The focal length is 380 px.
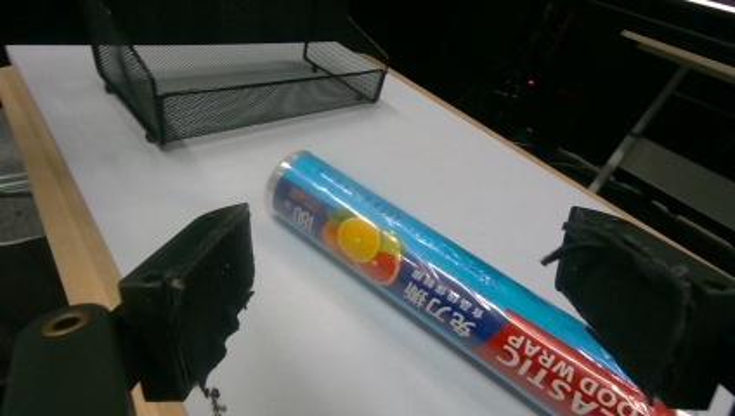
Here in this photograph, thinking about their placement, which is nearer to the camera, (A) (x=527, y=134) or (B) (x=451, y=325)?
(B) (x=451, y=325)

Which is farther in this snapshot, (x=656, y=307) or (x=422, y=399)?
(x=422, y=399)

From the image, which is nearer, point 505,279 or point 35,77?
point 505,279

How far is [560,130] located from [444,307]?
1911mm

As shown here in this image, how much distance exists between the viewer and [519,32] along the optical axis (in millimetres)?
1818

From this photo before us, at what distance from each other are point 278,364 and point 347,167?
0.235 metres

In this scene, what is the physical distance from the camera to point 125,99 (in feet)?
1.279

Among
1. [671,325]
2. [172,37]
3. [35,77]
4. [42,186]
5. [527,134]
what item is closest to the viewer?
[671,325]

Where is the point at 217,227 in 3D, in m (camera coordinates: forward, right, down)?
(0.074, -0.029, 0.004)

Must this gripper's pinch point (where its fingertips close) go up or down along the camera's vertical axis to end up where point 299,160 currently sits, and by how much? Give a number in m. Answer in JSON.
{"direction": "up", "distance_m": 0.047}

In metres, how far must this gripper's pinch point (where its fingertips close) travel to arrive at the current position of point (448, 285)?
0.141

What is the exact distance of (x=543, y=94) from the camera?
6.101 ft

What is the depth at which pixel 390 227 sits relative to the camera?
26.1 cm

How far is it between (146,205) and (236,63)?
0.330 metres

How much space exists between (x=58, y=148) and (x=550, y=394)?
0.430 metres

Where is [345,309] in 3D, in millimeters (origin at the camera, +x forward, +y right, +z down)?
(272, -15, 73)

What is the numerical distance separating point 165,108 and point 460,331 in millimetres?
309

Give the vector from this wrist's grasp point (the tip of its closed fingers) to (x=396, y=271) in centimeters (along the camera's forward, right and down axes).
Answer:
(14.1, 1.1, 3.4)

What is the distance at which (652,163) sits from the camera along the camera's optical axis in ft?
5.195

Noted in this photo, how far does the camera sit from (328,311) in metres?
0.267

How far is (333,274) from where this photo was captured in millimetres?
294

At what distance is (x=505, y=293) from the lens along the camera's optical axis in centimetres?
23.4

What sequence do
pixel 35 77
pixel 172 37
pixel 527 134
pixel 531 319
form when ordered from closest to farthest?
1. pixel 531 319
2. pixel 35 77
3. pixel 172 37
4. pixel 527 134

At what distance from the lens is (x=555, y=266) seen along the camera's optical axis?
14.34 inches

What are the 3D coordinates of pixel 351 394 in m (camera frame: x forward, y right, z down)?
(0.226, -0.009, 0.112)

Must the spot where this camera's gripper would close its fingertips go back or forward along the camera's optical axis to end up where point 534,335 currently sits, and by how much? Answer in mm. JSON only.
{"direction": "forward", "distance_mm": 107}

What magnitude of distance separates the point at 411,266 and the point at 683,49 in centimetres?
144.0
